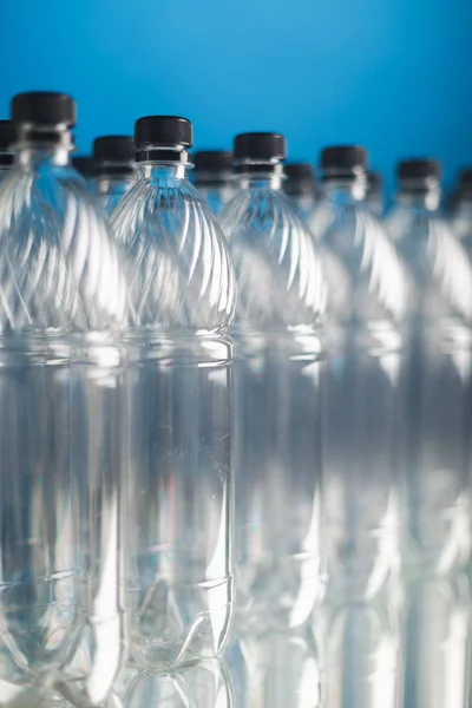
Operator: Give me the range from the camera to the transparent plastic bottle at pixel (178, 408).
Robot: about 76.9 cm
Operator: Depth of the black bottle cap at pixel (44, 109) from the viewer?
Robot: about 66.4 cm
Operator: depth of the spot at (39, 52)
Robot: about 91.4 cm
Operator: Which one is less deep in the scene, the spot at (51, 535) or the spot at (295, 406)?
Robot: the spot at (51, 535)
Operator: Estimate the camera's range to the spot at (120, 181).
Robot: about 80.4 cm
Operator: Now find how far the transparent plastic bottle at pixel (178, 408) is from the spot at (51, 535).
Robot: about 10.1 cm
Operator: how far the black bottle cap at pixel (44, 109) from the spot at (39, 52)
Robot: about 26.4 cm
